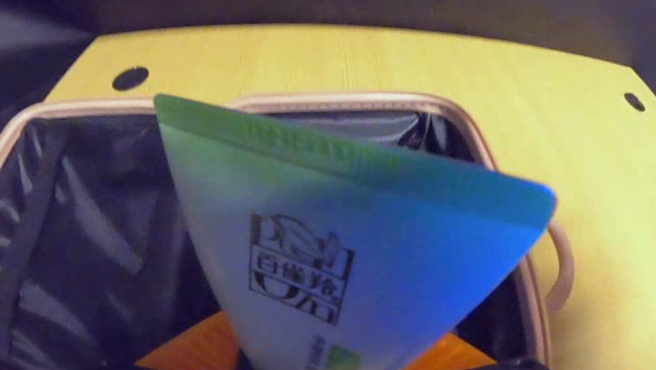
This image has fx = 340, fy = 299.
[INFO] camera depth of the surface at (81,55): 15.5 in
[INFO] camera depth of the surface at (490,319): 7.3 in
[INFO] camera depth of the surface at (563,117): 15.5 in
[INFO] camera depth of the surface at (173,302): 7.5 in
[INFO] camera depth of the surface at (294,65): 15.7 in
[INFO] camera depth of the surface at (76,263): 7.6 in
